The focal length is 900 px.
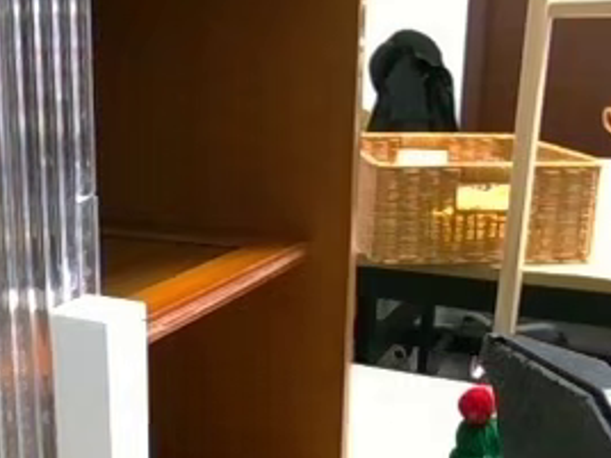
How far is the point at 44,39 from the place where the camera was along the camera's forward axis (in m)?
0.247

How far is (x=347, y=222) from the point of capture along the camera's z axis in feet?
1.551

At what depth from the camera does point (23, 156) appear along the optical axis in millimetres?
243

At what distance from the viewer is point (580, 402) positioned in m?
0.091

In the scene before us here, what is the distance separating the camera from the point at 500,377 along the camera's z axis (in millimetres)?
113

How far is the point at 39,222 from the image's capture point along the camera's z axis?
250mm

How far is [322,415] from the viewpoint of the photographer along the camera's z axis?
49.7cm
